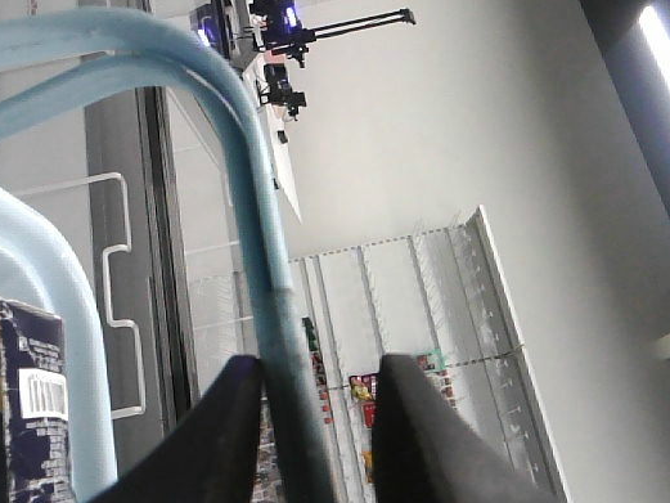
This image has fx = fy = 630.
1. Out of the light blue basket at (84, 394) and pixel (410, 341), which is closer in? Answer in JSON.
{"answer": "light blue basket at (84, 394)"}
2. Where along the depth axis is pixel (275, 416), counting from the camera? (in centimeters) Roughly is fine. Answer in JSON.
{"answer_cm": 11}
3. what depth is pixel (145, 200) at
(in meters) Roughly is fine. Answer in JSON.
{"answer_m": 0.92}
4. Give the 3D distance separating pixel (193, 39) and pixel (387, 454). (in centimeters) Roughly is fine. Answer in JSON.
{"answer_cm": 9}
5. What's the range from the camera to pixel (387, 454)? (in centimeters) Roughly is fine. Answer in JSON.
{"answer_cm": 11}
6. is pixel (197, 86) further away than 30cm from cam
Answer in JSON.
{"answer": false}
